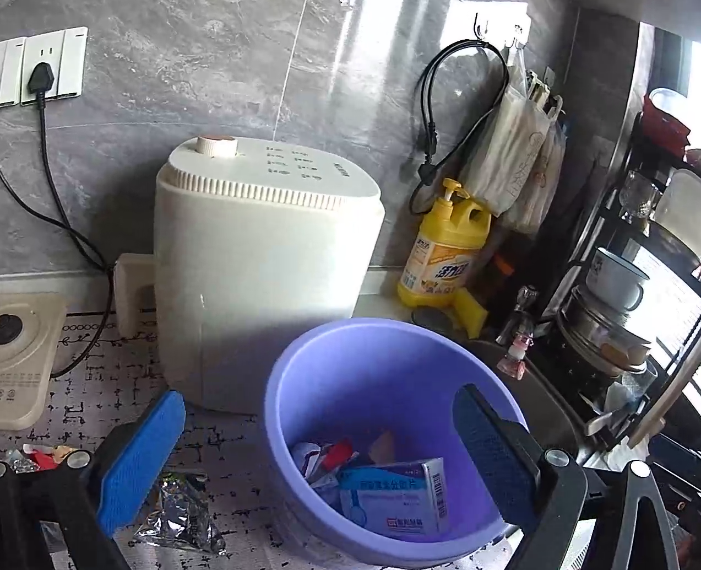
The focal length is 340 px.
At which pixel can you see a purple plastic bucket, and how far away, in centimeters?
(317, 360), 25.0 centimeters

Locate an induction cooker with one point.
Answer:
[1,360]

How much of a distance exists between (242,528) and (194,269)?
0.764 ft

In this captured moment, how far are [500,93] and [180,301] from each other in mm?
580

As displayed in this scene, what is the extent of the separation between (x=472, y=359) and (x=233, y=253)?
210mm

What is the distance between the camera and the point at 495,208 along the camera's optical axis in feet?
1.818

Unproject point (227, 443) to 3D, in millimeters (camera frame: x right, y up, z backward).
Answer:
(-124, -164, -307)

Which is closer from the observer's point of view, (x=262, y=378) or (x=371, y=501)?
(x=371, y=501)

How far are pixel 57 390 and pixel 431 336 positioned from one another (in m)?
0.410

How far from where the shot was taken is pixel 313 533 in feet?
0.454

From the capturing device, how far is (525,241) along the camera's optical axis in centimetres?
64.5

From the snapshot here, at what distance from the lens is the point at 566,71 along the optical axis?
1.764 feet

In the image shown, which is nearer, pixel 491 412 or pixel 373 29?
pixel 491 412

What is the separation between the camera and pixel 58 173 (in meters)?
0.288

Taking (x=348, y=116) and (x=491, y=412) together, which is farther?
(x=348, y=116)

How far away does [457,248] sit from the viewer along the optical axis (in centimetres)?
56.7

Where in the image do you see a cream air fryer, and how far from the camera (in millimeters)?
(262, 283), 252 millimeters

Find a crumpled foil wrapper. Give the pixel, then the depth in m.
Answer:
[181,511], 0.209 m

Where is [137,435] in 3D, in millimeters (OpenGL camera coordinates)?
(-57, -41, -72)

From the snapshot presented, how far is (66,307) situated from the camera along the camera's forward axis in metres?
0.345

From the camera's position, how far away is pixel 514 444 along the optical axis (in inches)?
3.06
